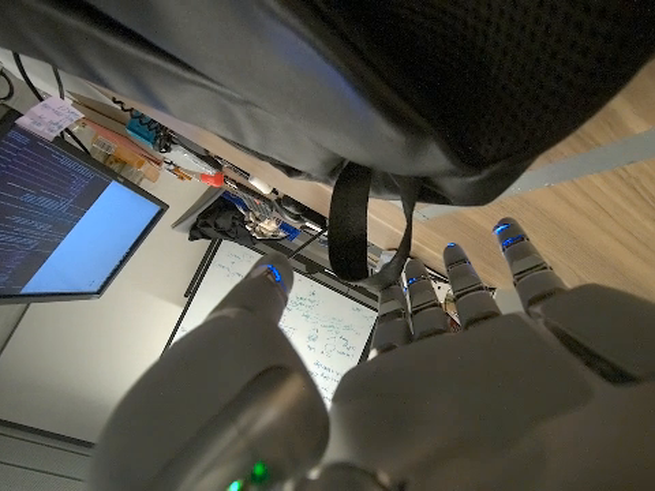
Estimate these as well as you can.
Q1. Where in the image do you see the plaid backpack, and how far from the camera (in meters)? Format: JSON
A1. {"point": null, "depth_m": null}

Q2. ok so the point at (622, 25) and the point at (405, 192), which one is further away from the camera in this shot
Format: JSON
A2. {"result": "point at (405, 192)"}

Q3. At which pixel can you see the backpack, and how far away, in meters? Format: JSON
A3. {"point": [481, 82], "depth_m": 0.085}

